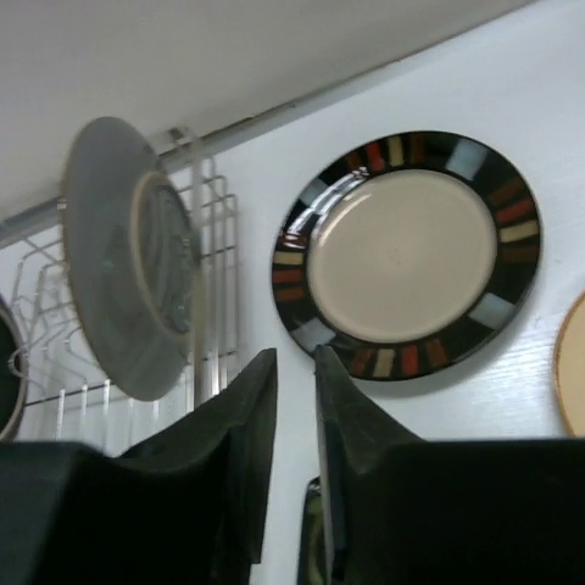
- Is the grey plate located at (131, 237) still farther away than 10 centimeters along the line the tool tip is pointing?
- yes
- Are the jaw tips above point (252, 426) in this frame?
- Yes.
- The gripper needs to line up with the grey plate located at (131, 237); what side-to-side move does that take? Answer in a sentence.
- Centering the tool tip on the grey plate located at (131, 237) calls for a sideways translation of 0.124 meters left.
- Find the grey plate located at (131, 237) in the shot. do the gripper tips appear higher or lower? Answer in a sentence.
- The gripper tips are lower in the shot.
